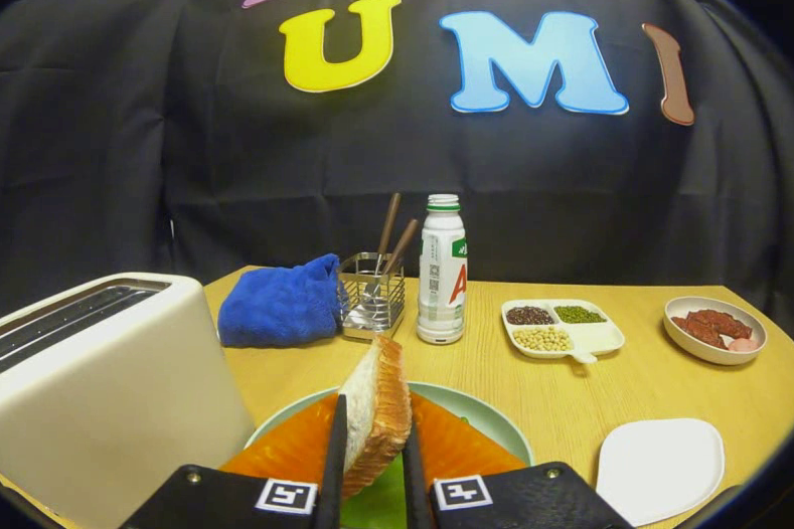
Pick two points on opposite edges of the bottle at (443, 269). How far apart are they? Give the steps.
Real size ~ 5.8 cm
Opposite edges: (418, 268), (466, 270)
Size in pixels = sqrt((466 - 418)**2 + (270 - 268)**2) = 48 px
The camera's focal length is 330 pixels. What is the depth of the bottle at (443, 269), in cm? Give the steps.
Distance = focal length * real size / size in pixels = 330 * 5.8 / 48 = 39.9 cm
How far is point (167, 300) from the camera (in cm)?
16.2
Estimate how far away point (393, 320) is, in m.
0.441
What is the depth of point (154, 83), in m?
0.722
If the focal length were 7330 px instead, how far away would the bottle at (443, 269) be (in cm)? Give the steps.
Distance = focal length * real size / size in pixels = 7330 * 5.8 / 48 = 885.7 cm
